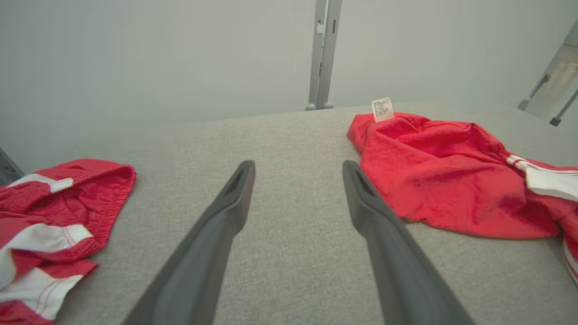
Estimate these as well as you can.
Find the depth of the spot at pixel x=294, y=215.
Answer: 250 millimetres.
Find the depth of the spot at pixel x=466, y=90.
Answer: 900 millimetres.
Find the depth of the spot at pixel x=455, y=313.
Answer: 48 millimetres.
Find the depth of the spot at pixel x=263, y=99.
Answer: 718 millimetres.
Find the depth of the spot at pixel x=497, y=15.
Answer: 724 millimetres.
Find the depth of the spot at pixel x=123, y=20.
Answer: 508 millimetres.
